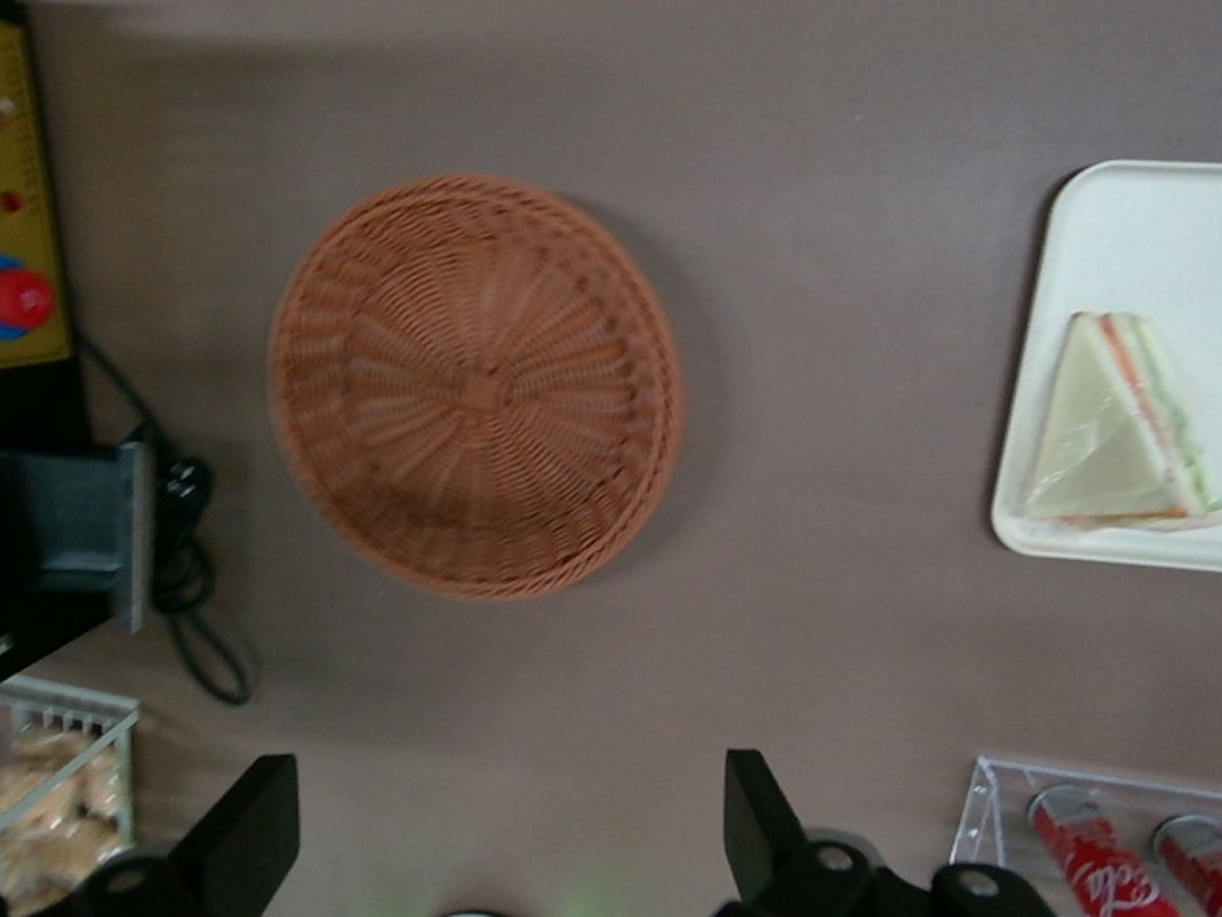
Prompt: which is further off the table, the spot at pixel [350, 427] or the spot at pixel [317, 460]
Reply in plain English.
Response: It's the spot at pixel [317, 460].

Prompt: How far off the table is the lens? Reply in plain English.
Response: It's 21.2 in up.

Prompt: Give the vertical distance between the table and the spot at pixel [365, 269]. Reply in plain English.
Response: It's 1.1 in up.

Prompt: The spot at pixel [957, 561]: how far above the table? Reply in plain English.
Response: Its height is 0.0 in.

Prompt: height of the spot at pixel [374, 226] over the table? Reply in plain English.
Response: It's 1.7 in up.

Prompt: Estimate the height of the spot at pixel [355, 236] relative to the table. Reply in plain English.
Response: Its height is 1.8 in.

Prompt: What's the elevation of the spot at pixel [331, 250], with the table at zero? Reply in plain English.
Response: It's 1.9 in up.

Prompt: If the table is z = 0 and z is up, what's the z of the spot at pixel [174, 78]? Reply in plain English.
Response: It's 0.0 in up.

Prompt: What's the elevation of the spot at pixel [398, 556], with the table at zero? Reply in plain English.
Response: It's 1.9 in up.

